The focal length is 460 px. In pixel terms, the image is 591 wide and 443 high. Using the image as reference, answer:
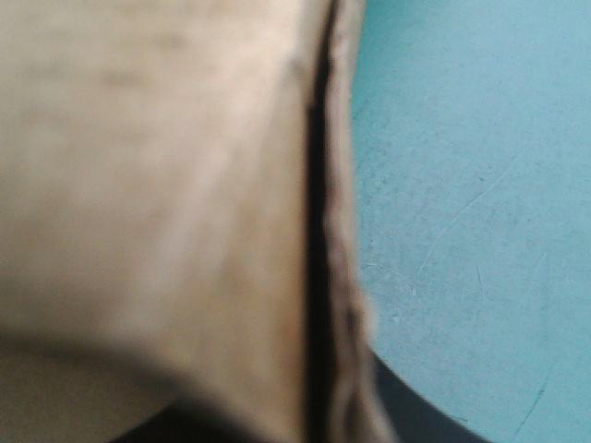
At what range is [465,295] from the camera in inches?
8.76

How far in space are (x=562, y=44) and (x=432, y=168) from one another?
0.13 metres

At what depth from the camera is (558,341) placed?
8.35 inches

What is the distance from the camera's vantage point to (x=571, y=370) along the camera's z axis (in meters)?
0.21

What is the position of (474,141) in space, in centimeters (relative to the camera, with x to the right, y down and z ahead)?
(10.3, -3.3, 26.2)

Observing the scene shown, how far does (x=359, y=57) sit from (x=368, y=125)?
0.05m

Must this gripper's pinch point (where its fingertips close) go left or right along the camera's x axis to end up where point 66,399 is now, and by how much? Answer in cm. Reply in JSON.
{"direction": "left", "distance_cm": 9.8}

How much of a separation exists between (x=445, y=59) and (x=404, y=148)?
0.241ft

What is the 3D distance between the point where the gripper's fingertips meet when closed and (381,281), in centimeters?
11.2

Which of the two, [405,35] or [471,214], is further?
[405,35]

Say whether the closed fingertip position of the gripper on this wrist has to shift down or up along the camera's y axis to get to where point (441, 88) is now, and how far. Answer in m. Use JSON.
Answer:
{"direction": "up", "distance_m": 0.101}

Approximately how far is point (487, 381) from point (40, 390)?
0.636ft

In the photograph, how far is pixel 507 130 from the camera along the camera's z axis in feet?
0.87

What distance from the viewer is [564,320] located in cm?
21.6

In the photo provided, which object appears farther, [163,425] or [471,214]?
[471,214]

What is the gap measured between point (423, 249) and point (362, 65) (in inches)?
4.98

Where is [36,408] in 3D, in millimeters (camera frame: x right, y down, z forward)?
(-110, 89, 195)

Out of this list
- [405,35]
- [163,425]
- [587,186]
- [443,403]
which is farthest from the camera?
[405,35]

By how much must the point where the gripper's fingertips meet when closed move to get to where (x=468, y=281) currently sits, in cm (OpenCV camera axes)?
(8.4, 0.8, 10.3)

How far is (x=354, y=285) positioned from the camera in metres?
0.22

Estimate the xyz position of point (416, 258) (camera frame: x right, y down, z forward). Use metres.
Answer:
(0.062, 0.030, 0.232)

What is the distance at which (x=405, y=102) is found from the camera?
276mm

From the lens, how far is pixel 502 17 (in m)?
0.31

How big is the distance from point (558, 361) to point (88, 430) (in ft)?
0.68

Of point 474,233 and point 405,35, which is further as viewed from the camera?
point 405,35

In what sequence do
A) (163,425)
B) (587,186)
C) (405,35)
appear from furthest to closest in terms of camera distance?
(405,35), (587,186), (163,425)

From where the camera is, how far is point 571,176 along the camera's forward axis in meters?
0.25
